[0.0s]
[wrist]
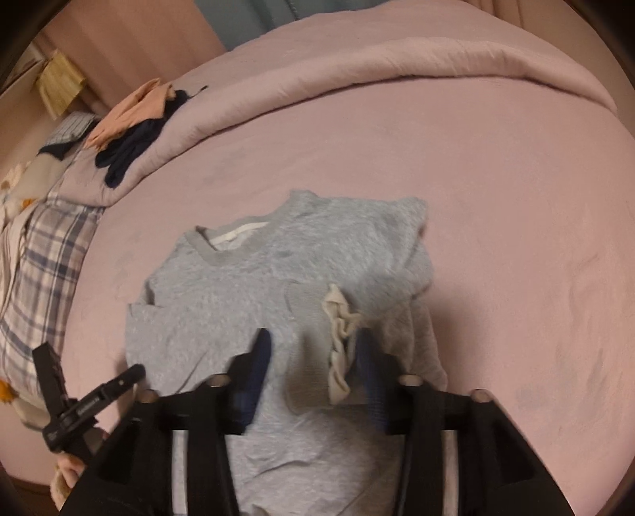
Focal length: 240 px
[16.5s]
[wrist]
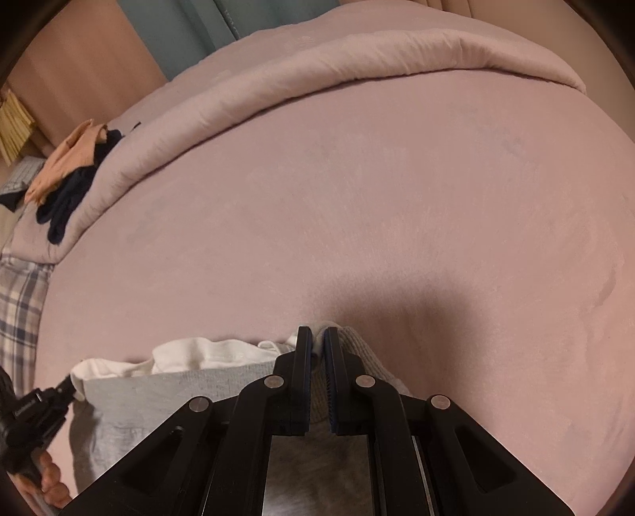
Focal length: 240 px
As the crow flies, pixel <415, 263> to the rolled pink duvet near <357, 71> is 30.3 cm.
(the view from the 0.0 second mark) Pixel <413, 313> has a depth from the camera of 16.4 cm.
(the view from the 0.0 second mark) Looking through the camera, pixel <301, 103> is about 37.1 cm away.
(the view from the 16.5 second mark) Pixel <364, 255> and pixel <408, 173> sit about 8.7 cm from each other.
